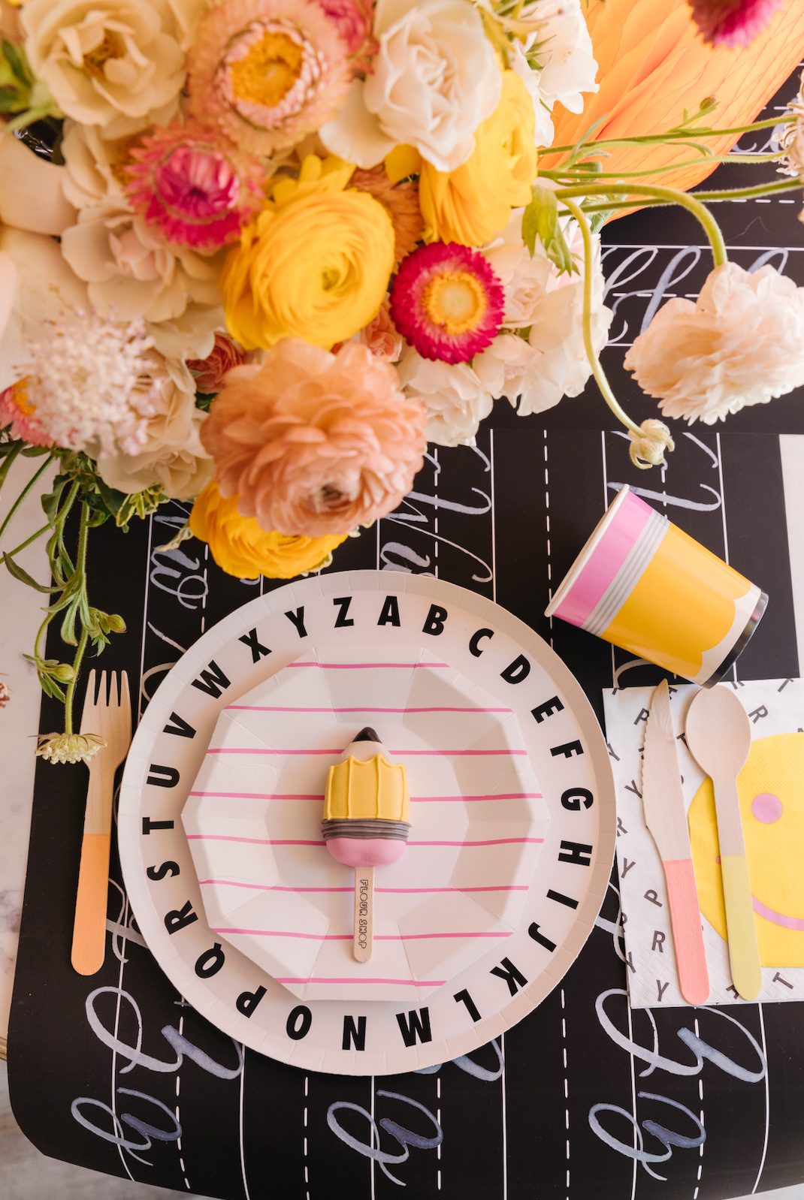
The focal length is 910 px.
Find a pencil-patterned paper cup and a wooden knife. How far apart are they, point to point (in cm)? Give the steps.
Pencil-patterned paper cup: at (659, 593), depth ~ 42.5 cm
Wooden knife: at (673, 845), depth ~ 47.0 cm
Gap in the image plane ~ 13.1 cm
Depth gap = 47.0 - 42.5 = 4.5 cm
Straight-line distance = sqrt(gap in the image plane**2 + depth gap**2) = sqrt(13.1**2 + 4.5**2) = 13.9 cm
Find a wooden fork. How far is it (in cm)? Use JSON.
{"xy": [100, 820], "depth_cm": 48.3}
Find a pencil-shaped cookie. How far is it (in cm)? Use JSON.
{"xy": [365, 821], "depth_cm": 43.3}
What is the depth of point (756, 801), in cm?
47.5
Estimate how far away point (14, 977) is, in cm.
47.6
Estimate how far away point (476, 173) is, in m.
0.235
